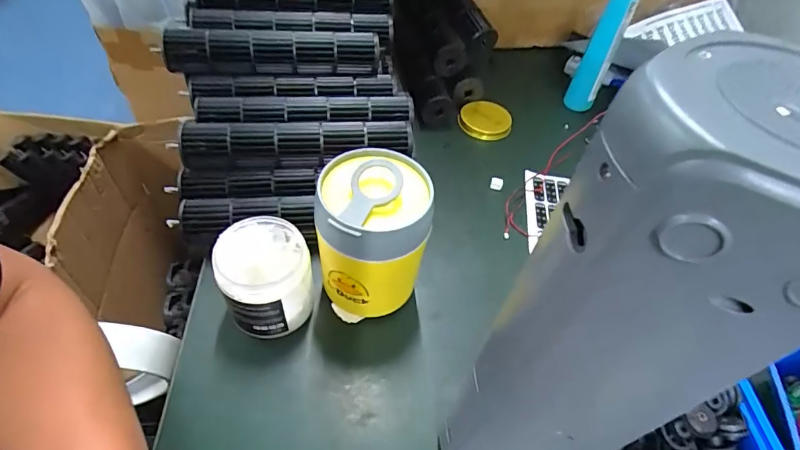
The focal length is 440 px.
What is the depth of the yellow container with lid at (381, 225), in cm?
38.1
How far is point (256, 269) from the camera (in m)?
0.345
